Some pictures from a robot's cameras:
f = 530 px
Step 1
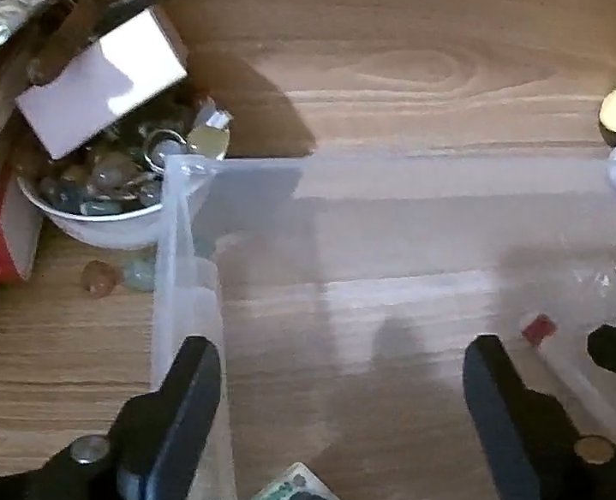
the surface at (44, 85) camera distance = 7 inches
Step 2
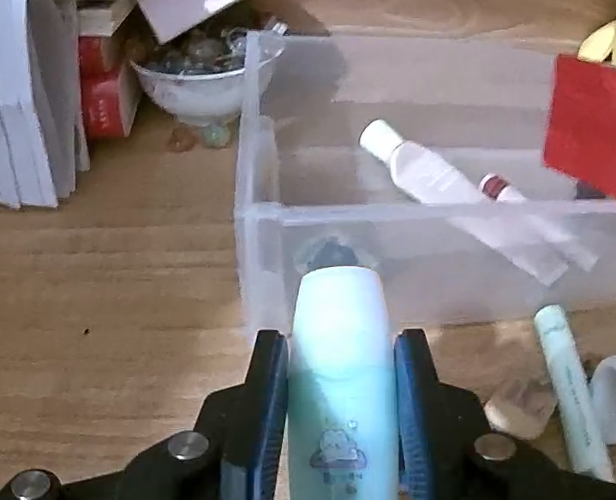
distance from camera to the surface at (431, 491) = 3 inches
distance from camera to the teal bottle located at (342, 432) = 4 inches
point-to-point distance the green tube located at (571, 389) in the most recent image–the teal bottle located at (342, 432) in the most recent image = 6 inches
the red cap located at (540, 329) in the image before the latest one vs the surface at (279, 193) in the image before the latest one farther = The red cap located at (540, 329) in the image before the latest one
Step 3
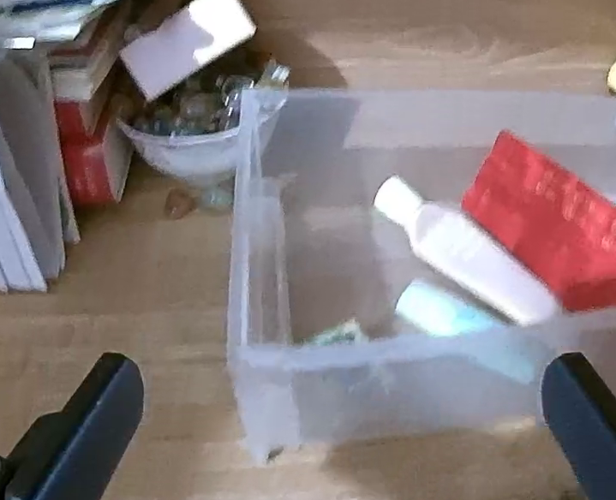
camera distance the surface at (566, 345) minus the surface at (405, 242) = -5 inches
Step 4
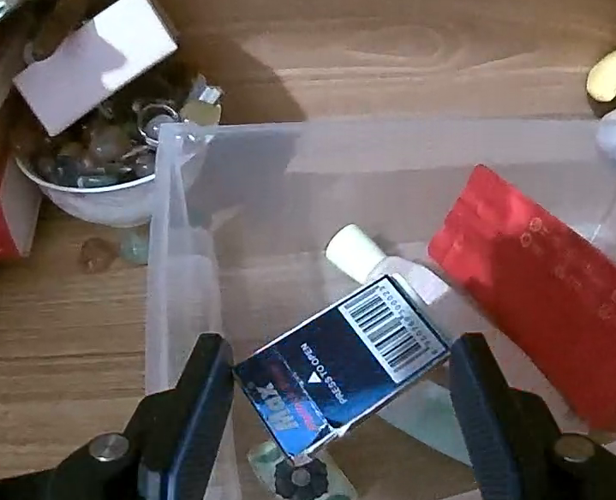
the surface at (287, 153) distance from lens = 9 inches
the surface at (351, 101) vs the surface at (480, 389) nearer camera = The surface at (480, 389)
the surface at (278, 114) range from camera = 13 inches
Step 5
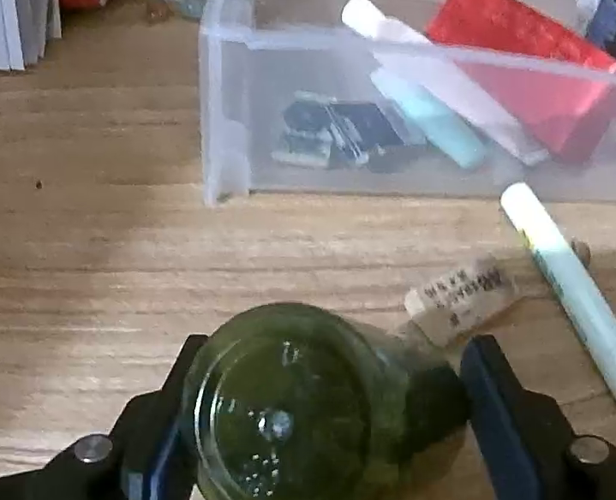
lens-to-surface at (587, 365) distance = 7 inches
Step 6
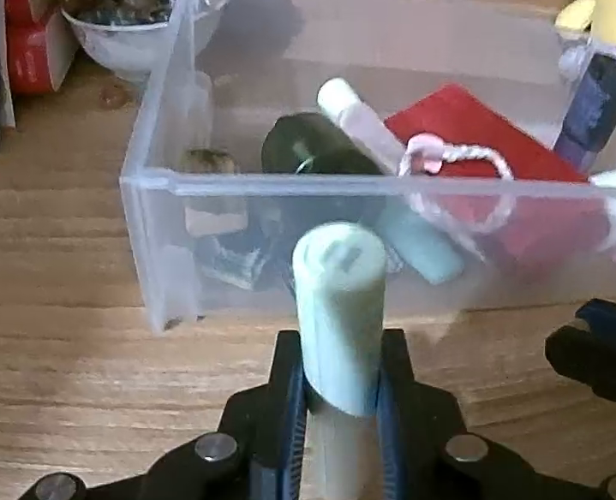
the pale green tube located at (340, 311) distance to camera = 3 inches
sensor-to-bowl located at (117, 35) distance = 10 inches
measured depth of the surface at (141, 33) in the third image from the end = 8 inches
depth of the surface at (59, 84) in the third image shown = 10 inches
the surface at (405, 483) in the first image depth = 8 inches
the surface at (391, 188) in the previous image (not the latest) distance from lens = 9 inches
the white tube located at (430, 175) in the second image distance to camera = 12 inches
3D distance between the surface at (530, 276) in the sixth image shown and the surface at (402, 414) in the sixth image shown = 6 inches
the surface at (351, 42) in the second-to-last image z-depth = 6 inches
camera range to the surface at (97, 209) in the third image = 12 inches
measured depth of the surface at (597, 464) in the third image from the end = 3 inches
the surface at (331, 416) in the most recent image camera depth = 4 inches
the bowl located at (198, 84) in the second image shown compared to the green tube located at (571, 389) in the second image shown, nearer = The green tube
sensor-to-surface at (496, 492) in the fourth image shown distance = 3 inches
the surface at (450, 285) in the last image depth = 8 inches
